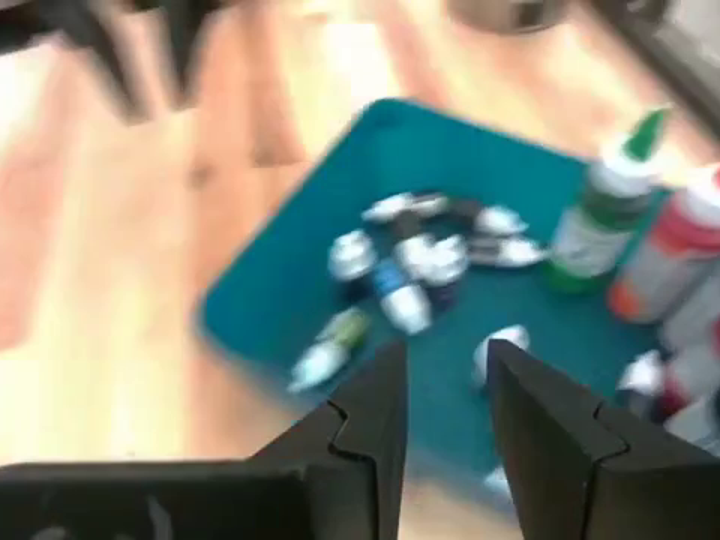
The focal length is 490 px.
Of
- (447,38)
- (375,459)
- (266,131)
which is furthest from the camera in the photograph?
(447,38)

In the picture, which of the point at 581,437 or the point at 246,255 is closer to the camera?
the point at 581,437

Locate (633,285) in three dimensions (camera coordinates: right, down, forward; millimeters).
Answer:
(151, 9, 257)

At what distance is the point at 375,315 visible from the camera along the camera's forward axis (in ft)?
0.931

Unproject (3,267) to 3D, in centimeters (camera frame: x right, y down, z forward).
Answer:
(-21.9, -0.1, 31.7)

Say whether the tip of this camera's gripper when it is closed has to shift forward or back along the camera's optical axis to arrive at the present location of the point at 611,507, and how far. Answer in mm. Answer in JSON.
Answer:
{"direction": "back", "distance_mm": 55}

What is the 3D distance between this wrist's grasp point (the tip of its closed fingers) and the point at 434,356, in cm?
16.4

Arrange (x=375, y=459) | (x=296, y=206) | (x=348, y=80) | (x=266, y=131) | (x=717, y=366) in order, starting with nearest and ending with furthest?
1. (x=375, y=459)
2. (x=717, y=366)
3. (x=296, y=206)
4. (x=266, y=131)
5. (x=348, y=80)

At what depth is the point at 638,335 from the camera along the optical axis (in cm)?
26.8

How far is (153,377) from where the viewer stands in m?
0.270

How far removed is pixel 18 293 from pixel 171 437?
0.140m

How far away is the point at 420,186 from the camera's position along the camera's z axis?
1.087 feet

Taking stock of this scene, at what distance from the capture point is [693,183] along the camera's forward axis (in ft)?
0.677

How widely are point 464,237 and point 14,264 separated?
281 millimetres

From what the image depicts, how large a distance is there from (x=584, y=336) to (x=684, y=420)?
0.245 feet

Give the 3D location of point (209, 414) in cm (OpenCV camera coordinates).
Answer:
(-7.7, 7.4, 25.6)

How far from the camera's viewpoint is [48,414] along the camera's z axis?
0.260 m

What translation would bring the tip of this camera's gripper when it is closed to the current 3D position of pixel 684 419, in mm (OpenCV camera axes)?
(124, 47, 95)

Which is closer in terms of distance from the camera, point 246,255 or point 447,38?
point 246,255

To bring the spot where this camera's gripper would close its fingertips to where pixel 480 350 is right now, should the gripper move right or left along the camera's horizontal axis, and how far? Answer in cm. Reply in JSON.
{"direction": "right", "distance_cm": 4.6}

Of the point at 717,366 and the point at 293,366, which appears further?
the point at 293,366

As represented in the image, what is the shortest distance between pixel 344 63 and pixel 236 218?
196mm

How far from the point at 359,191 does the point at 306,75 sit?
17.9cm

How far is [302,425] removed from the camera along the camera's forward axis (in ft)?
0.225

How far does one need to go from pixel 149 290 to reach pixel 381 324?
0.466 ft

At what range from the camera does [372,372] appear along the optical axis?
0.087 m

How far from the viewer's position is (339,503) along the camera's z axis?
4.4 centimetres
